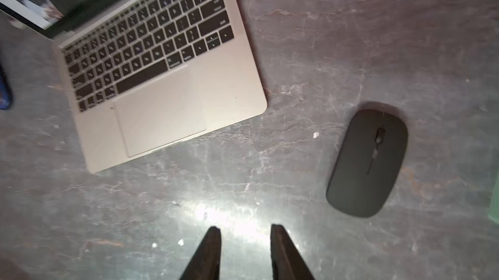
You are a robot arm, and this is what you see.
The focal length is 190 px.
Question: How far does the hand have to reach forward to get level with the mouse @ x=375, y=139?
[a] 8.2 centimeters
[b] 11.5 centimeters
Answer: [b]

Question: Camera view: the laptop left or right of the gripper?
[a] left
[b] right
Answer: [a]

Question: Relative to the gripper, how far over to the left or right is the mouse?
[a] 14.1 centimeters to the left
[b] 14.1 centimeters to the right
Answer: [b]

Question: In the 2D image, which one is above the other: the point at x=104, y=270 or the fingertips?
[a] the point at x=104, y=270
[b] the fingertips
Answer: [b]

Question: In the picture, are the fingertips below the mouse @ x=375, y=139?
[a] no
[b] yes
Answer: [b]

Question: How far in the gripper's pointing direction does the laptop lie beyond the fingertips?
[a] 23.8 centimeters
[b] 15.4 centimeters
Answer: [a]

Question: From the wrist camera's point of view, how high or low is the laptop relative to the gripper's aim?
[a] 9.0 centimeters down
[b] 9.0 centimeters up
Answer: [b]

